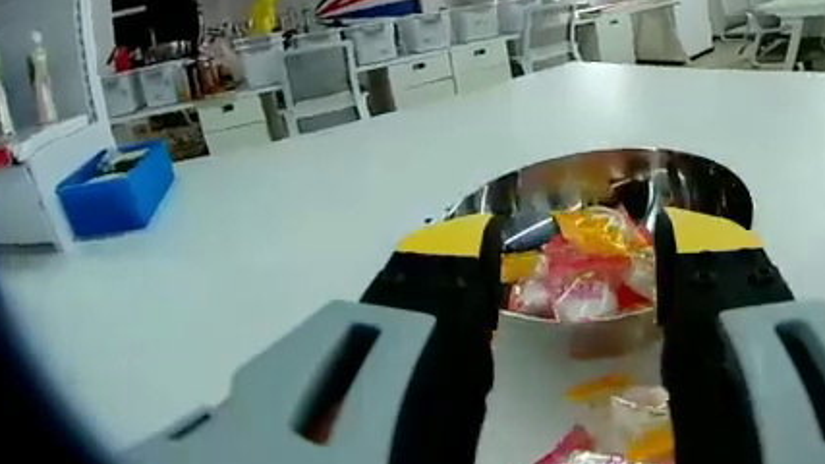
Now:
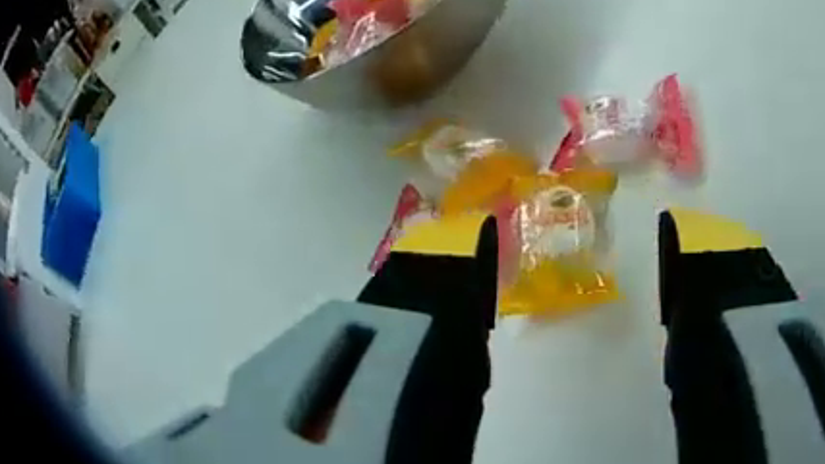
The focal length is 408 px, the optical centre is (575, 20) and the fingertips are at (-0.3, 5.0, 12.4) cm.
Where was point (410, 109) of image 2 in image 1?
[585, 359]
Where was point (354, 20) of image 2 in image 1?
[570, 272]
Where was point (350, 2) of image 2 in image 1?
[563, 252]
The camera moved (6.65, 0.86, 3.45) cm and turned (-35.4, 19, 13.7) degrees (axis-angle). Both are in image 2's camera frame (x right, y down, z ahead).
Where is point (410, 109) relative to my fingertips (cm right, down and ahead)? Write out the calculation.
Same point in image 1: (585, 359)
Lens distortion: too large to triangulate
Estimated depth ≈ 24.2 cm
Right of the camera ≈ -10.6 cm
Down from the camera ≈ 5.7 cm
From the fingertips = (right, down, depth) - fingertips = (-10.6, 5.7, 24.2) - (-0.3, 5.0, 12.4) = (-10.3, 0.7, 11.8) cm
Between the fingers? no
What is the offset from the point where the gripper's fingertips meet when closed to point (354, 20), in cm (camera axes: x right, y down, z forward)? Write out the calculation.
Same point in image 1: (570, 272)
Lens distortion: too large to triangulate
Estimated depth ≈ 20.7 cm
Right of the camera ≈ -12.5 cm
Down from the camera ≈ 0.0 cm
From the fingertips = (right, down, depth) - fingertips = (-12.5, 0.0, 20.7) - (-0.3, 5.0, 12.4) = (-12.2, -5.0, 8.3) cm
Between the fingers? no
